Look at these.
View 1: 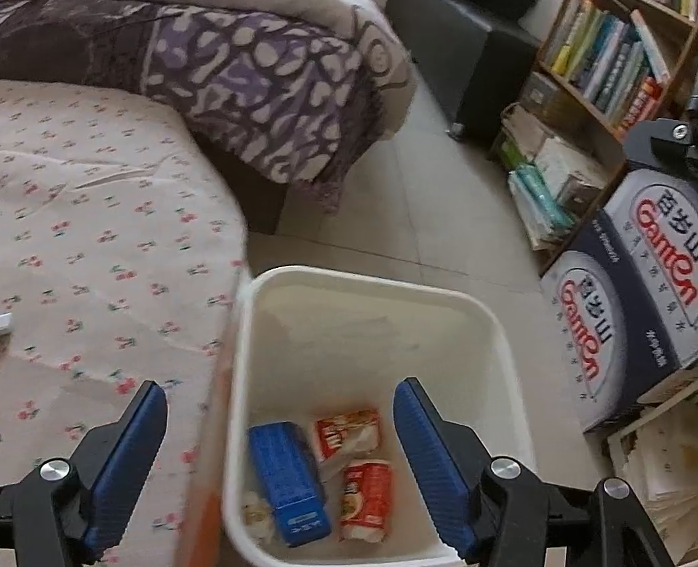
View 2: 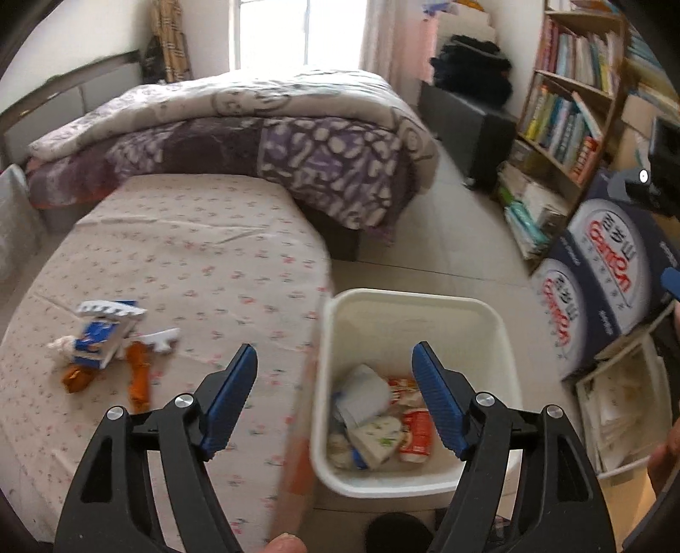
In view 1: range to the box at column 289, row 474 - 42.5 cm
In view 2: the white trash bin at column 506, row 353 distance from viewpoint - 25.8 cm
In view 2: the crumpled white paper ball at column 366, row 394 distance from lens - 39.8 cm
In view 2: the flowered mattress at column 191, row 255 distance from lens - 32.7 cm
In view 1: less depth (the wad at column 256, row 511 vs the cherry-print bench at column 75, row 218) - The cherry-print bench
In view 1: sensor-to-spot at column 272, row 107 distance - 45.9 cm
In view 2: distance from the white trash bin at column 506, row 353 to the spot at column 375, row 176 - 37.4 cm
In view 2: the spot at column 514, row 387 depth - 23.0 cm
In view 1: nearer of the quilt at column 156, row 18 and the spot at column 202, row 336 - The spot at column 202, row 336
